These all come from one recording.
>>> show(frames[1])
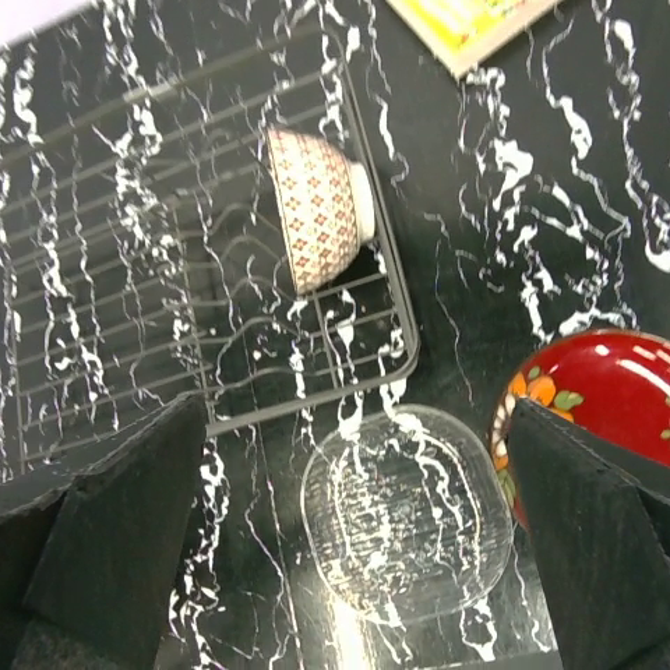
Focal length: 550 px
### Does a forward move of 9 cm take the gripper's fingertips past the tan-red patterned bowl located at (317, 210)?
No

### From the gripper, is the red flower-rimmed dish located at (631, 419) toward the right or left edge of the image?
right

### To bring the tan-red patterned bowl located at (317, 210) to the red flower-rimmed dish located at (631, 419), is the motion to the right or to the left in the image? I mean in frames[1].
right

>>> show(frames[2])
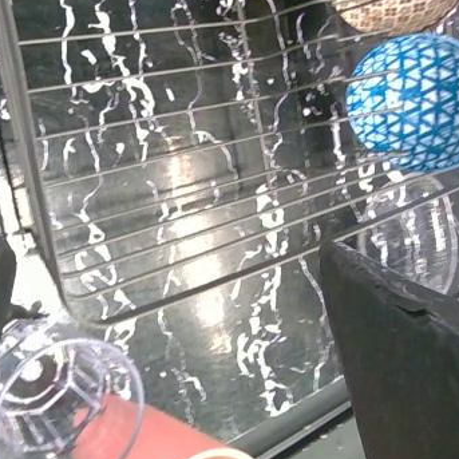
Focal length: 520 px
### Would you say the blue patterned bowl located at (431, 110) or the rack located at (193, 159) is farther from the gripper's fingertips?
blue patterned bowl

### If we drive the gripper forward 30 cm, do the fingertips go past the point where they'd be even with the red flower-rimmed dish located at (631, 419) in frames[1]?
Yes

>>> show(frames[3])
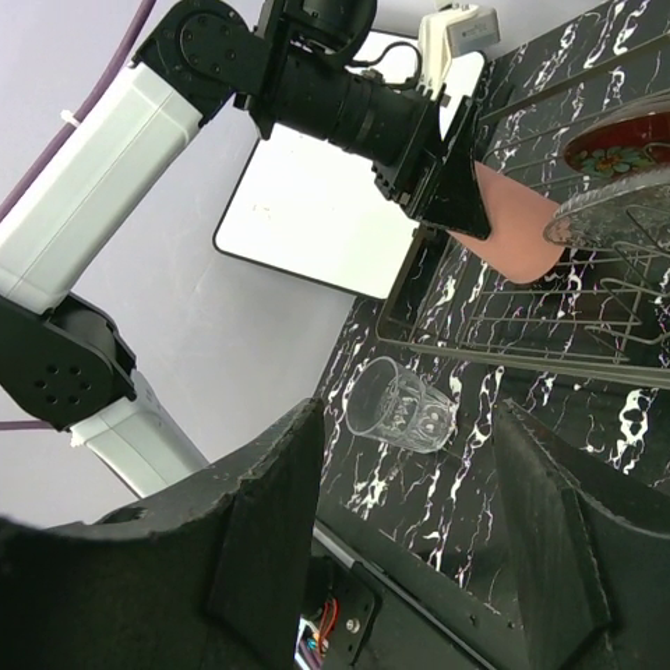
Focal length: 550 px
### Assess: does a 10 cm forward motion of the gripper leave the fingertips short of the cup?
Yes

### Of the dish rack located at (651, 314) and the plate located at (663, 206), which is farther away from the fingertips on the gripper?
dish rack

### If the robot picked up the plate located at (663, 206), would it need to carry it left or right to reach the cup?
left

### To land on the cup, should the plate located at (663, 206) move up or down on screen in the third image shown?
down

